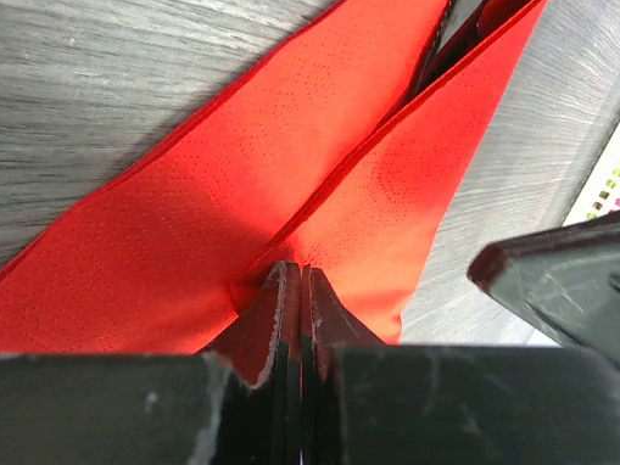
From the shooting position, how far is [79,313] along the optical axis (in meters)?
0.103

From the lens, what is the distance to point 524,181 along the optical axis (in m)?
0.296

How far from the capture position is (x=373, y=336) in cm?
8.7

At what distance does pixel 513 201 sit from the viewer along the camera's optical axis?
300 mm

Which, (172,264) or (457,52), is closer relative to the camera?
(172,264)

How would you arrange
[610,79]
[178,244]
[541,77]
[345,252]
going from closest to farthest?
[178,244], [345,252], [541,77], [610,79]

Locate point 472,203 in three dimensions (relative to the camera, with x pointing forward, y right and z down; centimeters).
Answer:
(24.9, 8.5, -1.5)

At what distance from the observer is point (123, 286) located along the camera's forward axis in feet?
0.355

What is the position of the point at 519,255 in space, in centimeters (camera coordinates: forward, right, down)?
(13.1, 5.8, 0.6)

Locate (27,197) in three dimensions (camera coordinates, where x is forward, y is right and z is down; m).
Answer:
(0.085, -0.051, -0.006)

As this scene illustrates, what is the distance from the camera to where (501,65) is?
0.167 meters

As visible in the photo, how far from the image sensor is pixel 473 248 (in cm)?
28.9

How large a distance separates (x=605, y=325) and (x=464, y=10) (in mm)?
104

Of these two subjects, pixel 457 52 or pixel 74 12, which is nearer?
pixel 74 12

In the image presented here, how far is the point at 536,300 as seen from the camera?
13.5 cm

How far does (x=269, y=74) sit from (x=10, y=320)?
7.3 cm

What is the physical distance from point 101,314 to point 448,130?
0.411 ft

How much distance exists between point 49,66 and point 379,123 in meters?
0.095

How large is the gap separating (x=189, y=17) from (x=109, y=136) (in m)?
0.027

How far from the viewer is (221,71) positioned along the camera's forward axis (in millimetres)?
100

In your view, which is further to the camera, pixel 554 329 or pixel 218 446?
pixel 554 329

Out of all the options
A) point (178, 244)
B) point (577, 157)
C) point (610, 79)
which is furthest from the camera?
point (577, 157)

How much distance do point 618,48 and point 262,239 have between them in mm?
292
